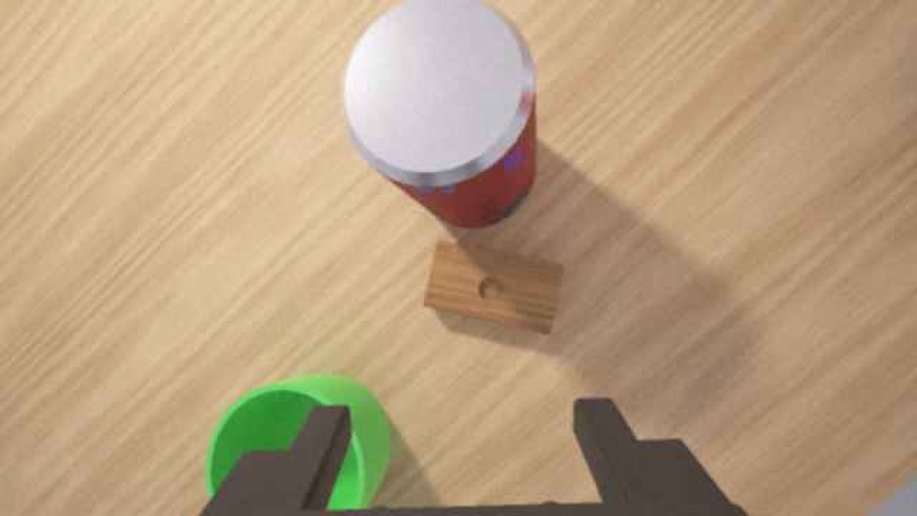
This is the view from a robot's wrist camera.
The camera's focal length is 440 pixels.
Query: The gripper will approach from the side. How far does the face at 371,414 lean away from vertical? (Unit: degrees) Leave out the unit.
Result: 6
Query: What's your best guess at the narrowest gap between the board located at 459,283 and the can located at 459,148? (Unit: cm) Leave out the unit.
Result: 1.0
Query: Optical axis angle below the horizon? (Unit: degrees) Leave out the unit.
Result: 79
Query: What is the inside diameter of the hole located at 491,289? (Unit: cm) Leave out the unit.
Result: 1.4
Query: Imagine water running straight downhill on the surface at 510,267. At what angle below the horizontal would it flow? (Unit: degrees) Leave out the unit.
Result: 0
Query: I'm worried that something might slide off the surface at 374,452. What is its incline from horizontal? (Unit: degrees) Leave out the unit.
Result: 87
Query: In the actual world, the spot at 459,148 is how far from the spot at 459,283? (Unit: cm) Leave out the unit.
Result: 10.5
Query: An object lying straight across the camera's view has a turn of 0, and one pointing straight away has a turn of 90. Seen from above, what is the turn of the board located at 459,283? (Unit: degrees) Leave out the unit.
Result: 12
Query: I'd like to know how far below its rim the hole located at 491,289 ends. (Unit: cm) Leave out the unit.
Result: 0.4
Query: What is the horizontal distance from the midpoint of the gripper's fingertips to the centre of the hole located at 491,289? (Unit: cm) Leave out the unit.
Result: 4.7
